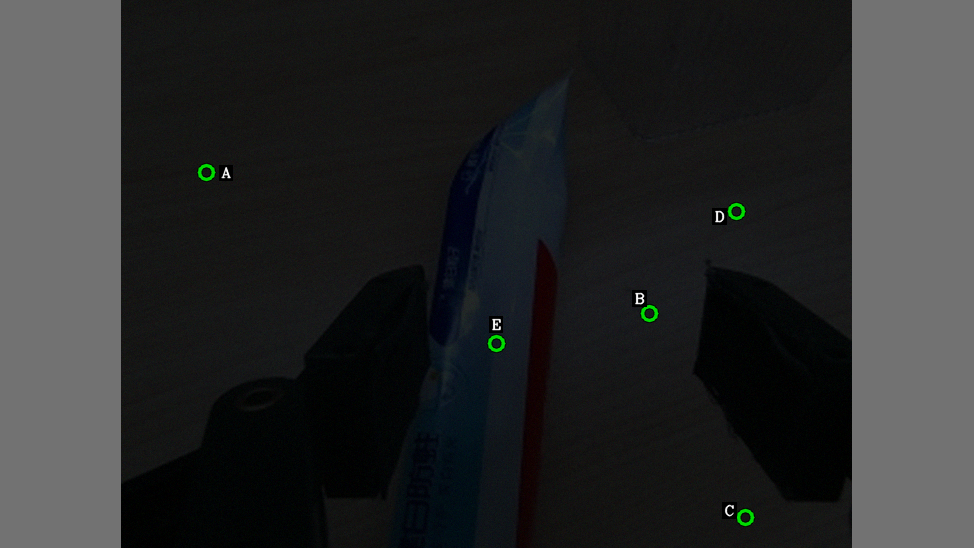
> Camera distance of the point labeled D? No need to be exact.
approximately 21 cm
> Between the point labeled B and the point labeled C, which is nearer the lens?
the point labeled C
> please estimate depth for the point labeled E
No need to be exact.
approximately 14 cm
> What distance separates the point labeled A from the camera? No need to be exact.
approximately 22 cm
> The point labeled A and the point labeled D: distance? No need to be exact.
approximately 23 cm
